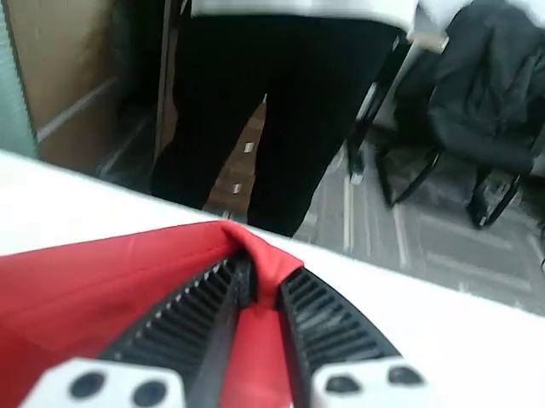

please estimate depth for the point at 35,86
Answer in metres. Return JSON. {"result_m": 1.14}
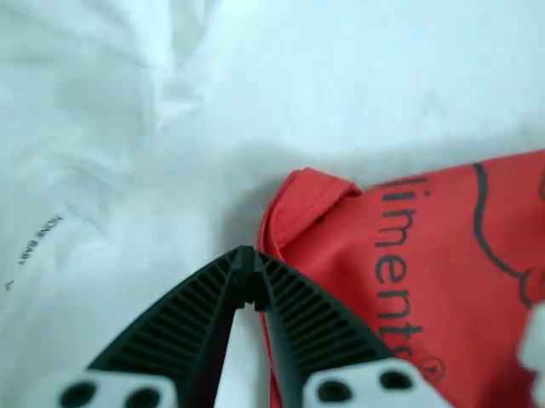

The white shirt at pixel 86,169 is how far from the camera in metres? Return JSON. {"result_m": 0.15}
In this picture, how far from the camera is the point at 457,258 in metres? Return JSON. {"result_m": 0.15}
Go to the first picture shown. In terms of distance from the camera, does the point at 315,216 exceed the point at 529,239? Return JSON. {"result": false}
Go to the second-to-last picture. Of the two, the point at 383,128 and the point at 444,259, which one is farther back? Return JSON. {"result": "point at 383,128"}
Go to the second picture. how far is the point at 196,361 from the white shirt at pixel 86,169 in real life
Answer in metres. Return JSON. {"result_m": 0.10}
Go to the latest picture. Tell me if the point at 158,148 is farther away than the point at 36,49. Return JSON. {"result": true}
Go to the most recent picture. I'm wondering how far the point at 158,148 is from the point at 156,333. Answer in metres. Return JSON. {"result_m": 0.09}
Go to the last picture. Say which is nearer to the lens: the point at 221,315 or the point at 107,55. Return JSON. {"result": "point at 221,315"}
